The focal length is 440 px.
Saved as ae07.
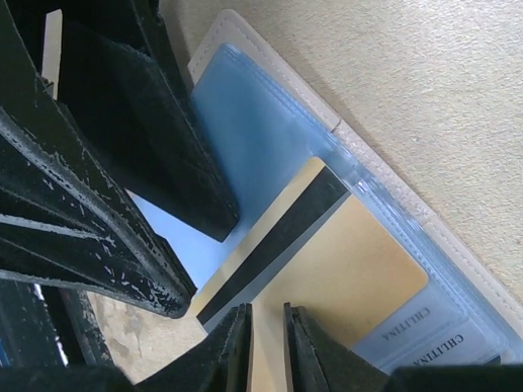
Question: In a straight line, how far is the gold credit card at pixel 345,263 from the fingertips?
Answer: 3.3cm.

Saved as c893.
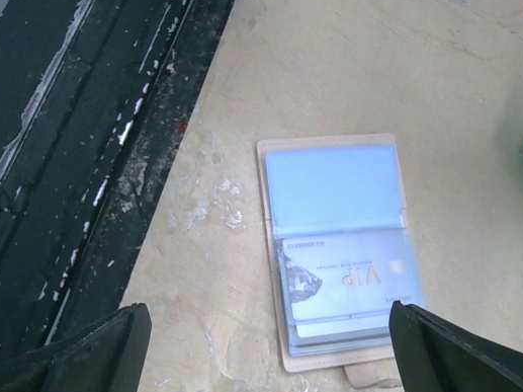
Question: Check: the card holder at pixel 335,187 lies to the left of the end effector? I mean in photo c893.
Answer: No.

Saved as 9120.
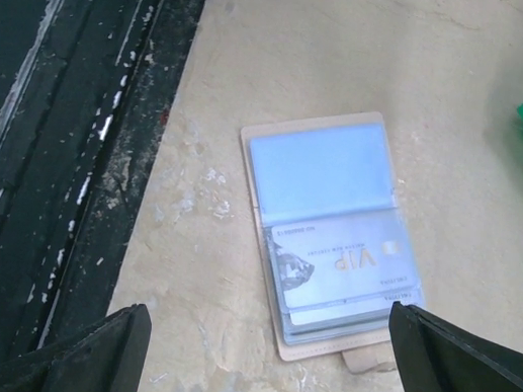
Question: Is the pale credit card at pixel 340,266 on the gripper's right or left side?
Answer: Right.

